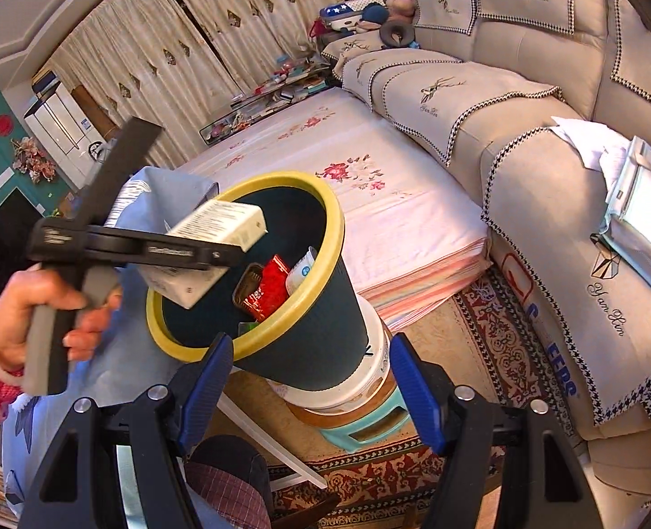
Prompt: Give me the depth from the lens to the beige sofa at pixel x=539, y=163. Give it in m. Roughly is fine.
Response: around 0.43 meters

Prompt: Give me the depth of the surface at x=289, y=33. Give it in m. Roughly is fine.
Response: around 1.88 meters

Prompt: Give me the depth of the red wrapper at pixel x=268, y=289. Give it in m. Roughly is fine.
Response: around 0.34 meters

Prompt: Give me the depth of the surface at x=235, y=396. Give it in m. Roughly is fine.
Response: around 0.87 meters

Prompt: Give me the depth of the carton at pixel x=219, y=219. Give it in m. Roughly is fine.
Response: around 0.23 meters

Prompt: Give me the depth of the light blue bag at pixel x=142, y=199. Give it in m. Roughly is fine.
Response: around 0.35 meters

